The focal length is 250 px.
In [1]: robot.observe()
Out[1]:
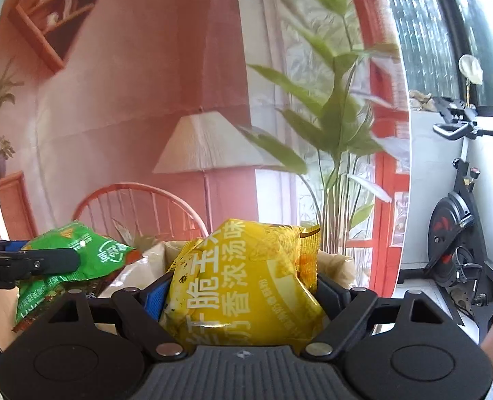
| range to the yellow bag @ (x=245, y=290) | 93 millimeters |
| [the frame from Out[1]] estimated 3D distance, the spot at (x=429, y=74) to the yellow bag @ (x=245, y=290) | 1902 millimeters |
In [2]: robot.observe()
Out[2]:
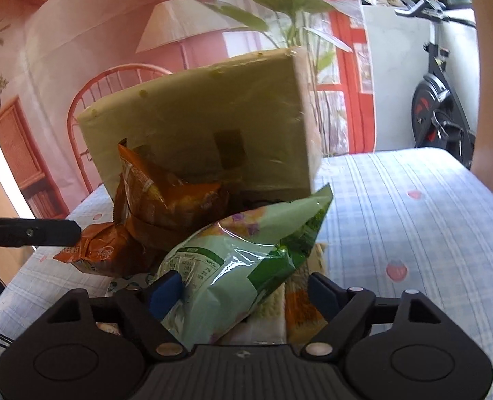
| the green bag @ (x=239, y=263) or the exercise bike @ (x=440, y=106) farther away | the exercise bike |
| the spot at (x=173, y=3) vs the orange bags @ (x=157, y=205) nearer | the orange bags @ (x=157, y=205) |
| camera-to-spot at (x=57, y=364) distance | 38 millimeters |
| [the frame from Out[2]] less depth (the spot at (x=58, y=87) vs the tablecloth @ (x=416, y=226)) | the tablecloth @ (x=416, y=226) |
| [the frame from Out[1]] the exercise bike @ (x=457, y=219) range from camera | 878 millimeters |
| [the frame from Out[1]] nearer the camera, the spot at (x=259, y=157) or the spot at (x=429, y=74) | the spot at (x=259, y=157) |
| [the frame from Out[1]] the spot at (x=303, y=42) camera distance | 458 millimeters |
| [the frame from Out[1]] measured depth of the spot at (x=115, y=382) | 38 millimeters |
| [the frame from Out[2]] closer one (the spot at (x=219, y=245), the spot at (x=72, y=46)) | the spot at (x=219, y=245) |
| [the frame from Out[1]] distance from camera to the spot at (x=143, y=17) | 433 millimeters |
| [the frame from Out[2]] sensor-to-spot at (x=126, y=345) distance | 51 millimeters |
